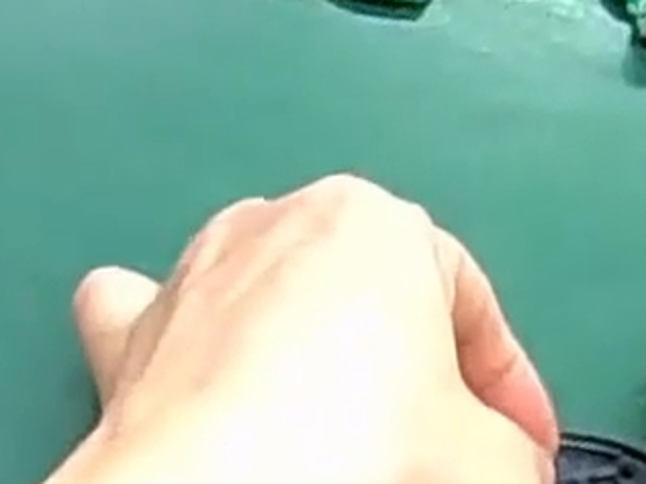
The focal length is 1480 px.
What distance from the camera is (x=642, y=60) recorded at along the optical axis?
0.368 metres

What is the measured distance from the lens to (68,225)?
0.340 meters

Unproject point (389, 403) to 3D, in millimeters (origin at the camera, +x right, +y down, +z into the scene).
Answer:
(10, 23, 217)

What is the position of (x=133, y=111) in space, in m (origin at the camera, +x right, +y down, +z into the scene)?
(-0.046, -0.032, 0.356)

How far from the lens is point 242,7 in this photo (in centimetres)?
36.8

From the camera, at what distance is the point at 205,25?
1.203 feet

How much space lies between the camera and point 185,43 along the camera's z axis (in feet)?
1.196

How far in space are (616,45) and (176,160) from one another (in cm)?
11.4

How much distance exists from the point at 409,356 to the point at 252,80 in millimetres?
149

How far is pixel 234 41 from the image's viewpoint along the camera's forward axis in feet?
1.195

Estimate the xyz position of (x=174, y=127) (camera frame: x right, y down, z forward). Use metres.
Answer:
(-0.036, -0.028, 0.354)

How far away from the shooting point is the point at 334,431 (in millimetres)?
210

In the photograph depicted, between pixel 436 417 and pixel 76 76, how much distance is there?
0.170 metres

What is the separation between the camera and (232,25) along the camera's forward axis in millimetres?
366

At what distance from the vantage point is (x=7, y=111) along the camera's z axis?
1.154 feet
